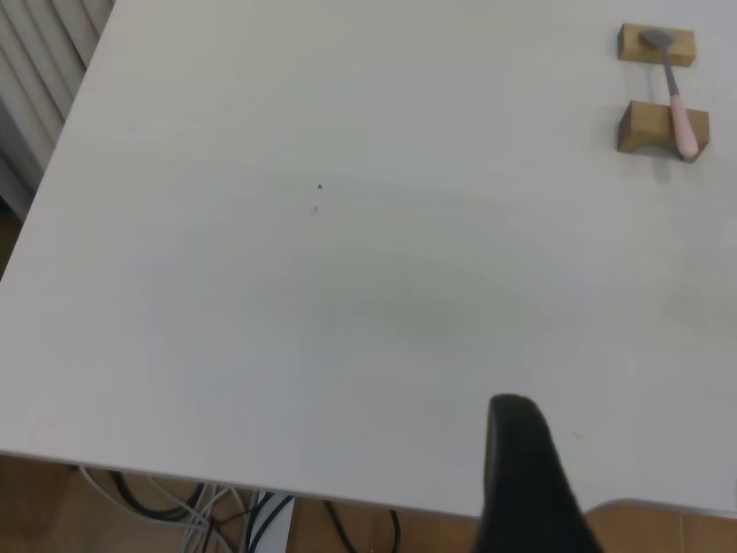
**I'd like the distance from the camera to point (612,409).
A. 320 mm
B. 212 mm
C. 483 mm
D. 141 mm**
C. 483 mm

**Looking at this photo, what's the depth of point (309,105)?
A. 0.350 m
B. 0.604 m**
B. 0.604 m

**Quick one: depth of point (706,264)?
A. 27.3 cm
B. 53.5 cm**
B. 53.5 cm

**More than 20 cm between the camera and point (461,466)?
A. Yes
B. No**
A. Yes

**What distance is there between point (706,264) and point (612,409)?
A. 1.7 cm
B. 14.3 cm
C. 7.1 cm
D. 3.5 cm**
B. 14.3 cm

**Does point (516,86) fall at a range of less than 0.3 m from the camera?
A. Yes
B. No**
B. No

